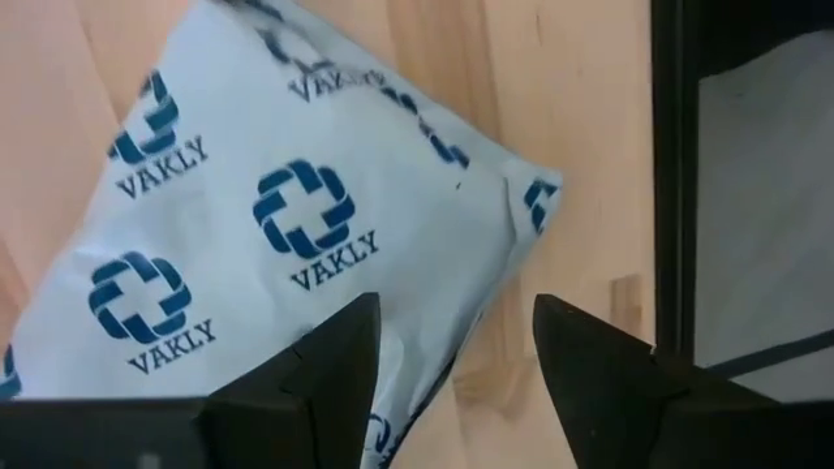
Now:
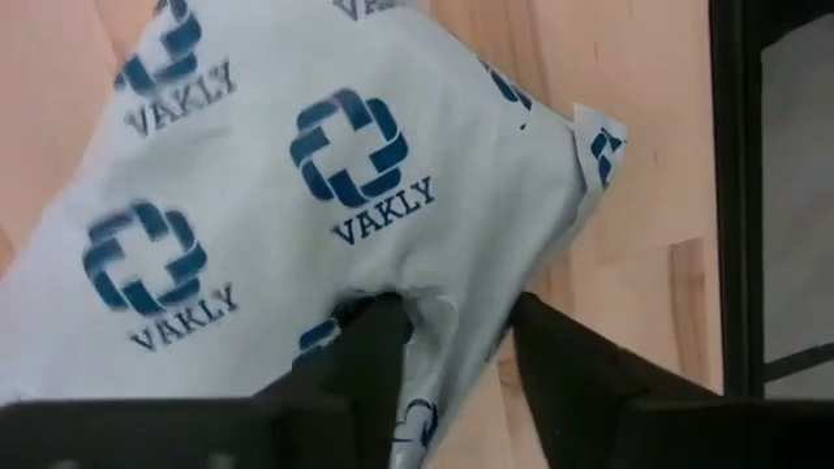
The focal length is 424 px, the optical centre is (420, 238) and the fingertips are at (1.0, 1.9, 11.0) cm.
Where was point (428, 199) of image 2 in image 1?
[373, 250]
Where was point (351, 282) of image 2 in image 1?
[309, 320]
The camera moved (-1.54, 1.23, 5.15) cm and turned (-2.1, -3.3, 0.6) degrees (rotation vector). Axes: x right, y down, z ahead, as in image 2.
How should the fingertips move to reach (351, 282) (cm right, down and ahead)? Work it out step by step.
In image 1: (309, 320)
Lens distortion: small
Without the rotation = (309, 320) rotated by (2.1, 3.3, -0.6) degrees = (336, 304)
Disparity in y = 304 − 282 = 22 px
Pixels from centre = 304 − 238 = 66 px
Depth = (focal length × move down − pixels from centre × move ahead) ÷ disparity = (424 × 1.23 − 66 × 5.15) ÷ 22 = (521.52 − 339.9) ÷ 22 = 181.62 ÷ 22 = 8.3 cm
Right of the camera = (x − centre x) × depth ÷ focal length = (351 − 420) × 8.3 ÷ 424 = -1.4 cm
Down from the camera = (y − centre y) × depth ÷ focal length = (282 − 238) × 8.3 ÷ 424 = 0.9 cm
Offset = (right, down, depth) − fingertips = (-1.4, 0.9, 8.3) − (1.0, 1.9, 11.0) = (-2.4, -1.0, -2.7) cm
If I closed now, would that point be between the fingertips? no
